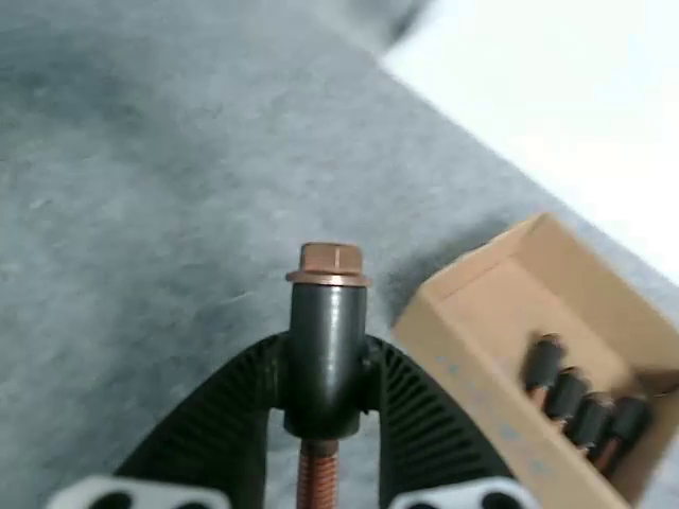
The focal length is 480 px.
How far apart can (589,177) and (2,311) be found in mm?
468

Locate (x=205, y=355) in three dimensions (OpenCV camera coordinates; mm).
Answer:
(-82, 57, 269)

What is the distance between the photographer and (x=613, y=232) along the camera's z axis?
464 millimetres

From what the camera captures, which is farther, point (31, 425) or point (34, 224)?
point (34, 224)

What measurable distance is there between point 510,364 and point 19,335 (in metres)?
0.294

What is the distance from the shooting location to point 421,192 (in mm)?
423

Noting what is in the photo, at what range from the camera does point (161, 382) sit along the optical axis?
0.253 m

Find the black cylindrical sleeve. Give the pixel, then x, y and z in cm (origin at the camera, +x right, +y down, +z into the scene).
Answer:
(327, 334), at (-0.6, 1.9, 11.5)

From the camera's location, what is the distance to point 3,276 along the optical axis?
0.265 metres

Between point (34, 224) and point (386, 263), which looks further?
point (386, 263)

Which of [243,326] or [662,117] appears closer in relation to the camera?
[243,326]

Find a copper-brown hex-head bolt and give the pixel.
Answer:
(331,262)

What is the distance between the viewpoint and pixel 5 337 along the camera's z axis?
0.245 metres

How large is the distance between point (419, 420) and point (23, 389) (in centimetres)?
22.2

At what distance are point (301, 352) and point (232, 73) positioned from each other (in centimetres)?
40.4

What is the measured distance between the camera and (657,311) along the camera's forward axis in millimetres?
331

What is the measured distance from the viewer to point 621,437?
0.299 meters

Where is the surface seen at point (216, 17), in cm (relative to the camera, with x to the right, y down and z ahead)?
(-14.3, -25.4, 51.4)

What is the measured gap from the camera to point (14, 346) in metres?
0.243
